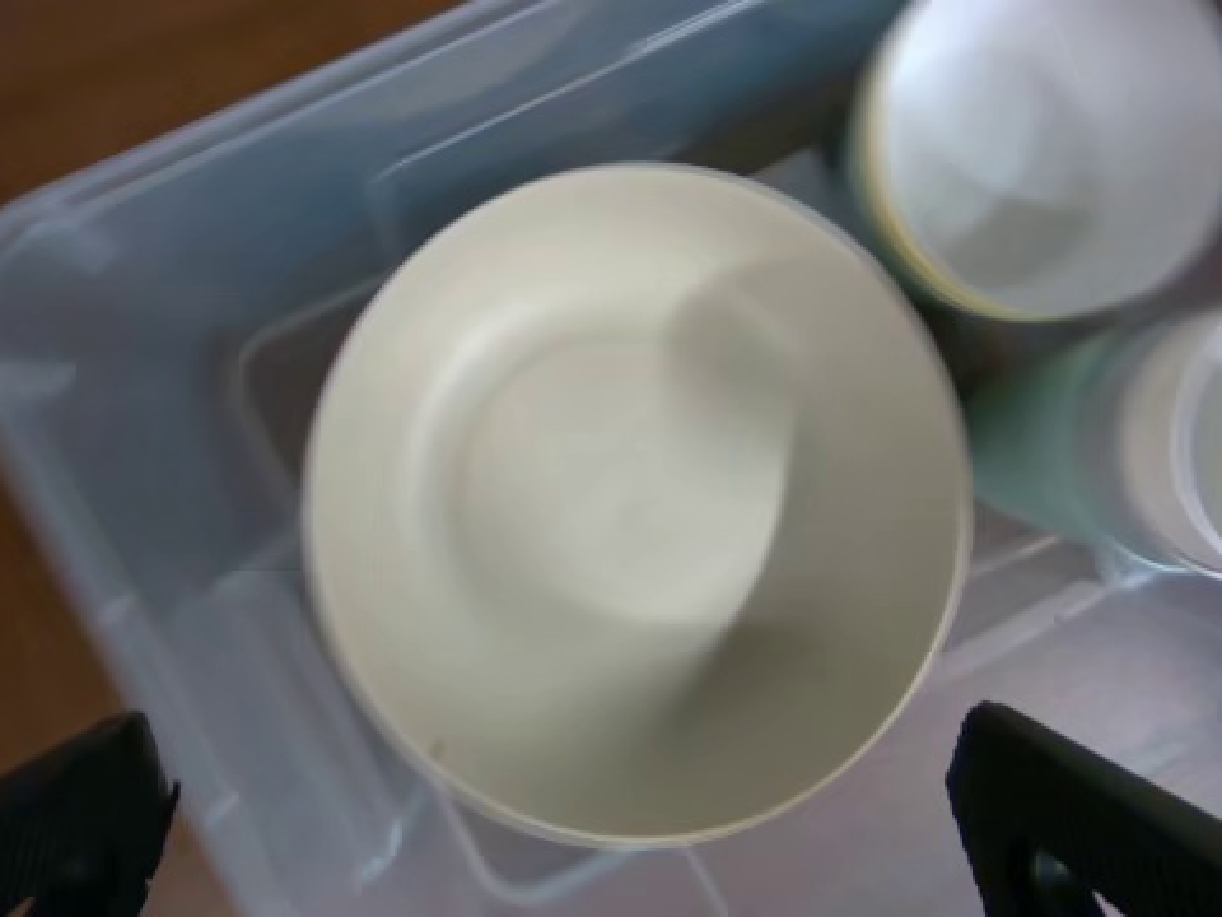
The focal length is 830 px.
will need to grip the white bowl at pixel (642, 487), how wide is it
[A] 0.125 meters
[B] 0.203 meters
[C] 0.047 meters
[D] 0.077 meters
[B]
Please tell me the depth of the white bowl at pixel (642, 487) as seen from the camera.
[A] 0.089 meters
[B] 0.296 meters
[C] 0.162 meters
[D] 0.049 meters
[B]
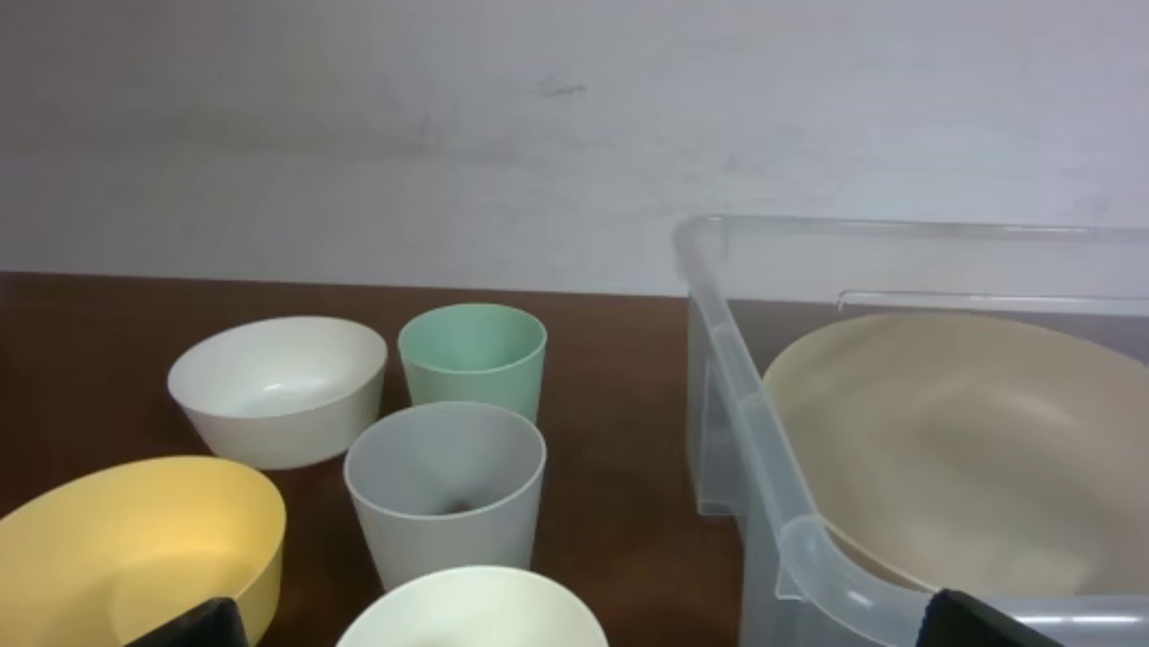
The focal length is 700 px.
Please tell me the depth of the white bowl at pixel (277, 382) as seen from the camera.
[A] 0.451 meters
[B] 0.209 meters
[A]
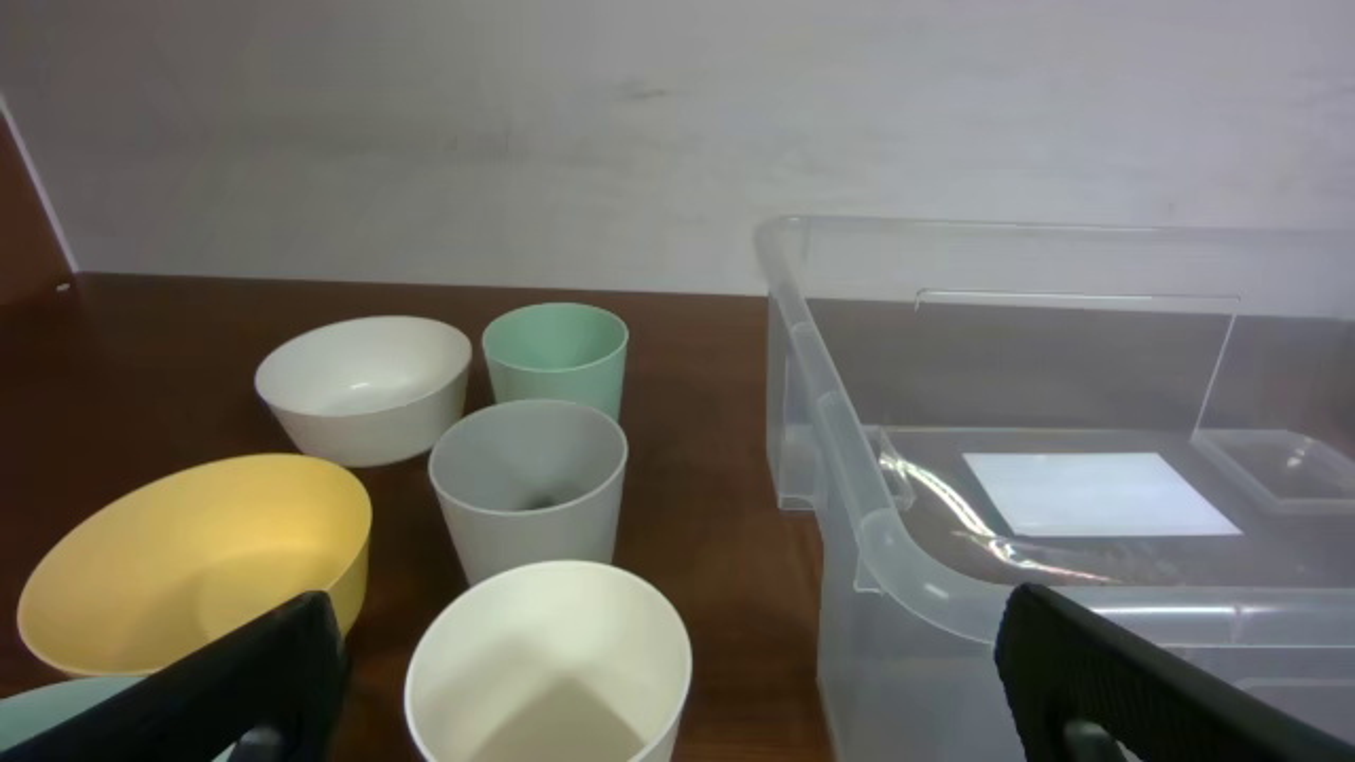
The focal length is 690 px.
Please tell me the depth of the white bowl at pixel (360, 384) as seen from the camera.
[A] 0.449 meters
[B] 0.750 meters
[A]
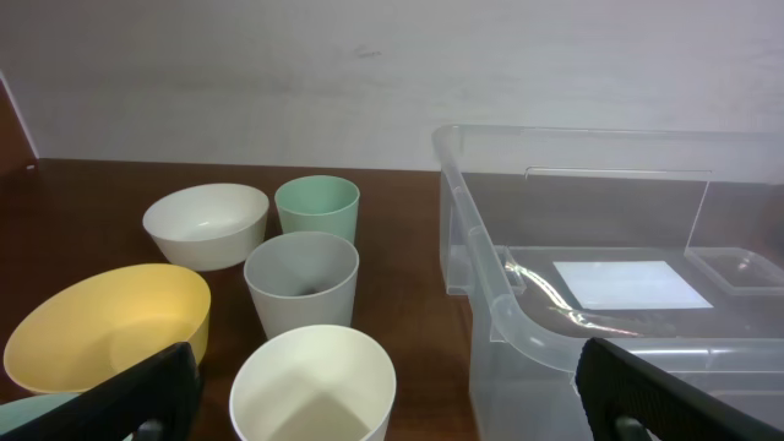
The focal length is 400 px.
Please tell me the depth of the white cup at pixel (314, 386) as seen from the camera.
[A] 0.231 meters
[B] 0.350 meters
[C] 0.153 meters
[A]
